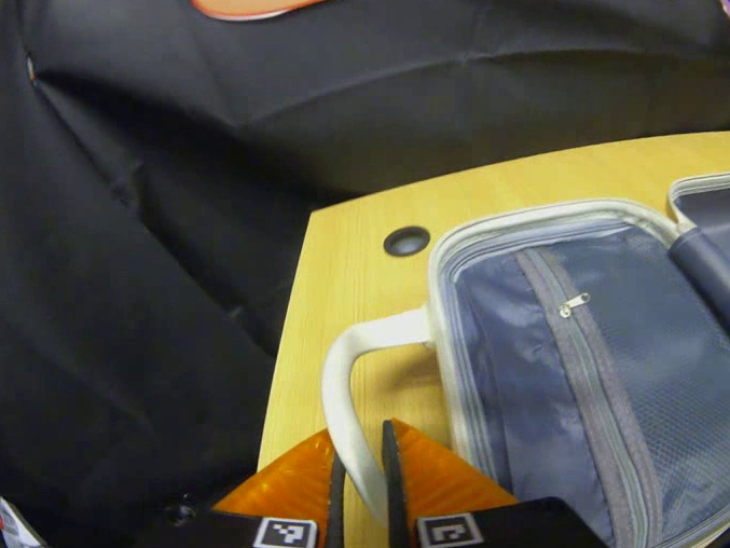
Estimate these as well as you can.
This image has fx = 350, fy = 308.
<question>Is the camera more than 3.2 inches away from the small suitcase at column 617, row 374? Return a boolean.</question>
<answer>True</answer>
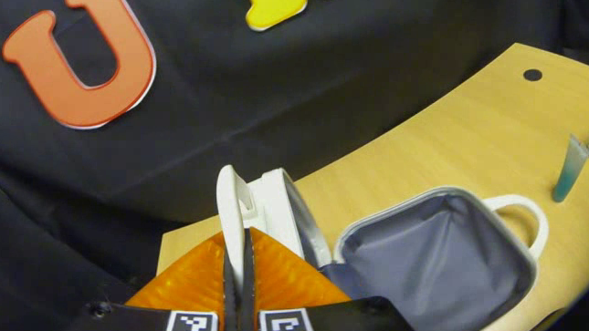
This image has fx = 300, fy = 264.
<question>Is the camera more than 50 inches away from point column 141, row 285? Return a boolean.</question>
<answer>False</answer>
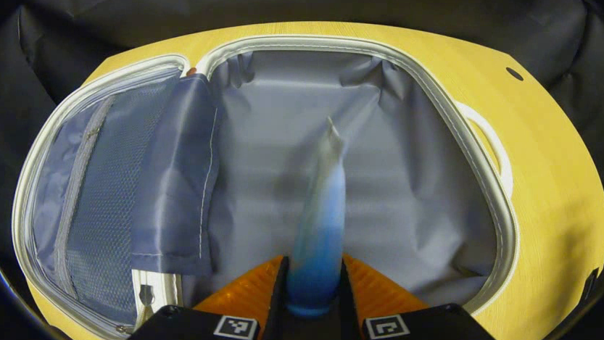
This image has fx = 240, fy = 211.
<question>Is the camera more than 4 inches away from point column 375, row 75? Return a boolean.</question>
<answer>True</answer>
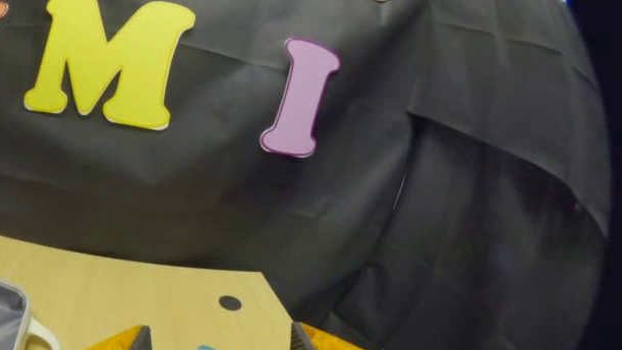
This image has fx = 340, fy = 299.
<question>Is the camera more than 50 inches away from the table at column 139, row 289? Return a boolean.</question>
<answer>False</answer>
